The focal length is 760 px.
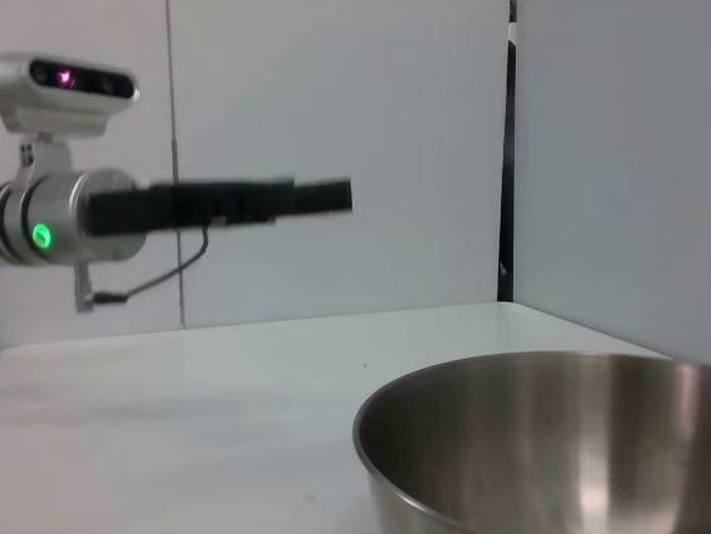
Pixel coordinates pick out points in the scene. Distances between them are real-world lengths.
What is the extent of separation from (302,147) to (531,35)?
30.8 centimetres

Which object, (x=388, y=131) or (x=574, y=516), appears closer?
(x=574, y=516)

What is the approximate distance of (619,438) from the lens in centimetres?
40.7

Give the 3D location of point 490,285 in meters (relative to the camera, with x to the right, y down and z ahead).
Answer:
(0.177, 0.024, 0.997)

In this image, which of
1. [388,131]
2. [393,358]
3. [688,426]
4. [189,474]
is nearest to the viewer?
[688,426]

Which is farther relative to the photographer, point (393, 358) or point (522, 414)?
point (393, 358)

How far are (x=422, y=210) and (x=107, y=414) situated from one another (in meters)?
0.473

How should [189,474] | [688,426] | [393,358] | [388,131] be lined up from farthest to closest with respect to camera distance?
1. [388,131]
2. [393,358]
3. [189,474]
4. [688,426]

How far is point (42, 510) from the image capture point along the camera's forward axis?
1.457 ft

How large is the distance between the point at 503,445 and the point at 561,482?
0.036 meters

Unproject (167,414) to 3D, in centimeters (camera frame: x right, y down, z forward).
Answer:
(-14.5, 11.5, 59.8)

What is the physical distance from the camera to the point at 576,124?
849 mm

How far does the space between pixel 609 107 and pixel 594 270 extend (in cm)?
17.9

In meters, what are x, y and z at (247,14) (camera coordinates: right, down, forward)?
(-0.114, -0.266, 0.814)

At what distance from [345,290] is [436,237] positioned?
0.441 feet

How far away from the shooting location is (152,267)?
836 millimetres

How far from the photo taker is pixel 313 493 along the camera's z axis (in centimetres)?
46.3

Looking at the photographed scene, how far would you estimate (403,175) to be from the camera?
0.918 m

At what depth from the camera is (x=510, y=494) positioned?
0.396 metres

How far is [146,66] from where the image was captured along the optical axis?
79.1 centimetres

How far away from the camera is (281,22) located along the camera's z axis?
2.716 ft

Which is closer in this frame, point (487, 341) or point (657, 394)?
point (657, 394)

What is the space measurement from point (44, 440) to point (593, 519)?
1.232 feet
